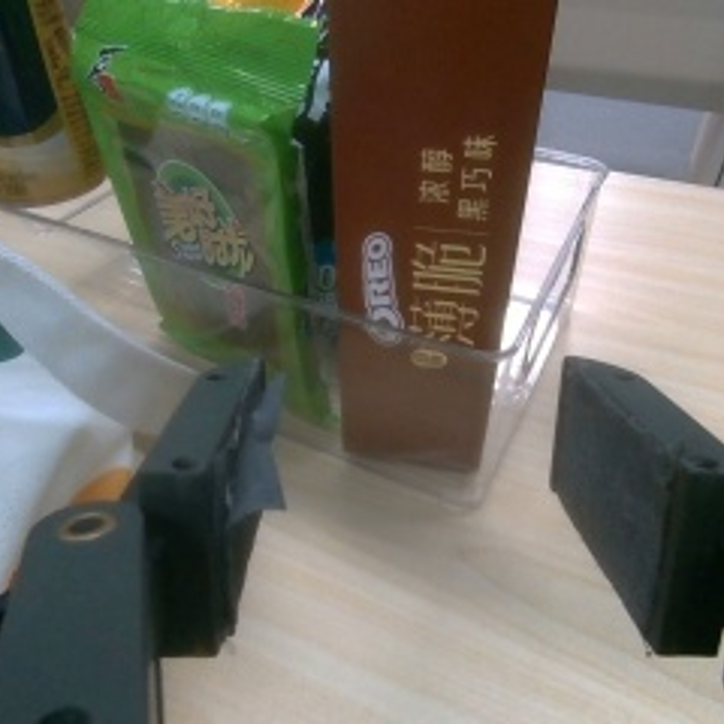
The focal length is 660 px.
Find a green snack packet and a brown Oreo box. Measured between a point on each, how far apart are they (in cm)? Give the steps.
Green snack packet: pixel (191, 70), depth ≈ 19.9 cm
Brown Oreo box: pixel (438, 61), depth ≈ 15.9 cm
Difference in the image plane ≈ 7.2 cm
Depth difference = 19.9 - 15.9 = 4.0 cm
Straight-line distance = √(difference in the image plane² + depth difference²) = √(7.2² + 4.0²) = 8.2 cm
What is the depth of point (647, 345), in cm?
32.4
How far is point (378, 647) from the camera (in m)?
0.211
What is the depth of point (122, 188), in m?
0.260
